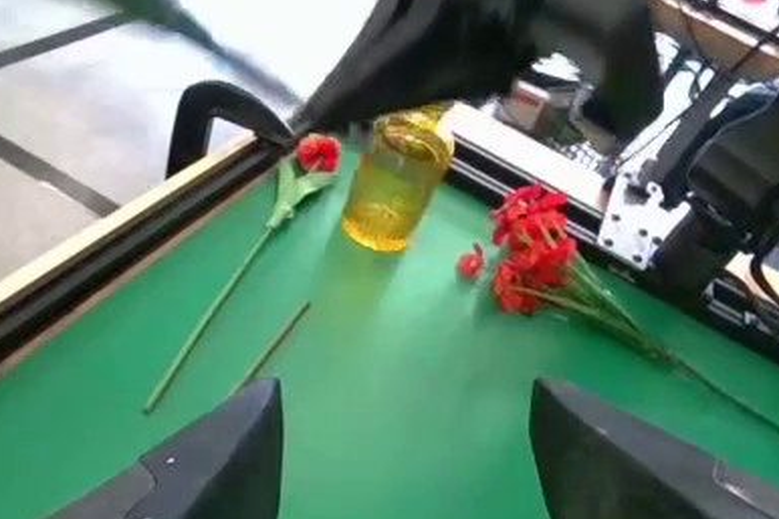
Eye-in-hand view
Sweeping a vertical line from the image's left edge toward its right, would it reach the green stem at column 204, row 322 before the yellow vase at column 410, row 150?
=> yes
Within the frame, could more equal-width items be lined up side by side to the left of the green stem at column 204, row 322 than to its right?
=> no
